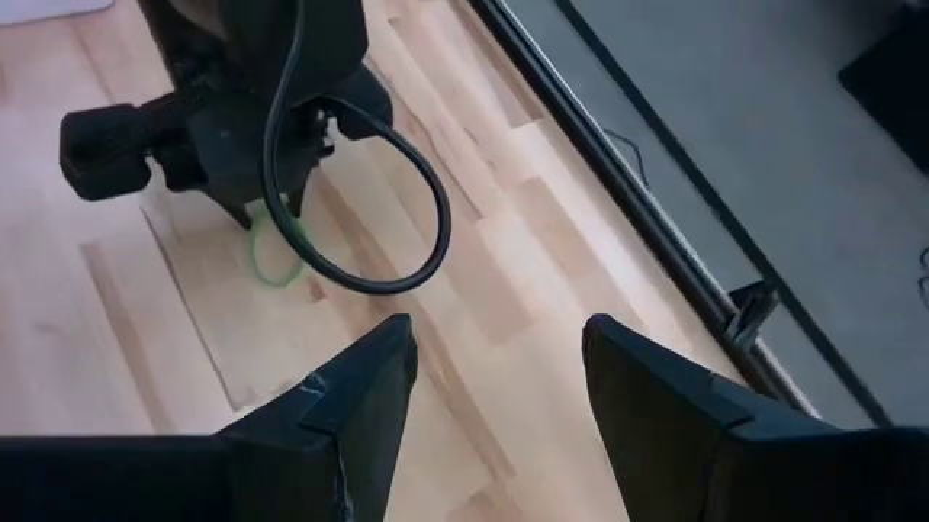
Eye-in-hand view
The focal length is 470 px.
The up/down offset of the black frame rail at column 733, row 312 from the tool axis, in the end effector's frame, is 132 mm down.
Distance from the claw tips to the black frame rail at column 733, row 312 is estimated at 379 mm.
